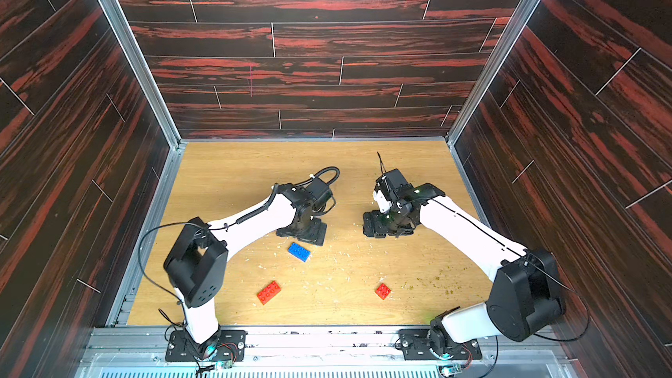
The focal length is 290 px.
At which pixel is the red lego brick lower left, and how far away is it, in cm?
(270, 291), 82.9 cm
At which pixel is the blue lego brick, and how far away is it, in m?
(295, 250), 0.903 m
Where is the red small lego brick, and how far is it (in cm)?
(383, 291), 82.5 cm
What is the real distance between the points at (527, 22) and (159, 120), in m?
1.28
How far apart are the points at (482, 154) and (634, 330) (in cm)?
60.2
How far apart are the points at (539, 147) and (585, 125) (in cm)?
13.3
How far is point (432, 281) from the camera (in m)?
0.86
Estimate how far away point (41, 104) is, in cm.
62.2
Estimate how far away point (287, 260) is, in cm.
90.3
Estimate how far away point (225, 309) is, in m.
0.81
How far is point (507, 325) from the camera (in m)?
0.45
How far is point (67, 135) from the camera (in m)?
0.69
